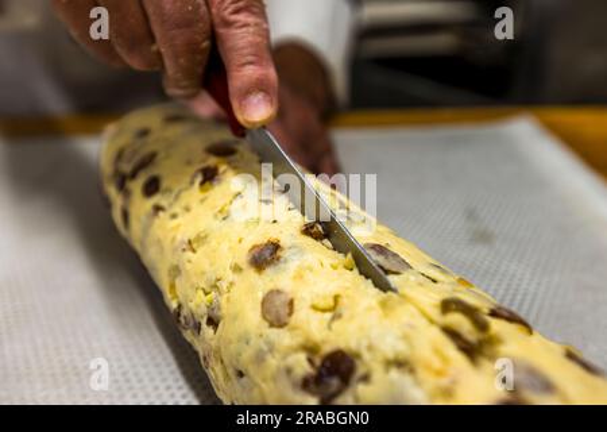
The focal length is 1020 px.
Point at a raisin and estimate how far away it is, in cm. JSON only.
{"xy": [331, 375], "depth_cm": 38.2}
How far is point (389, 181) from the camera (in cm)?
65.3
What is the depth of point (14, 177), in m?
0.667
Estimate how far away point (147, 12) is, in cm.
47.0
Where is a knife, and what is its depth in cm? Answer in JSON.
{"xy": [305, 191], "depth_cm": 44.8}
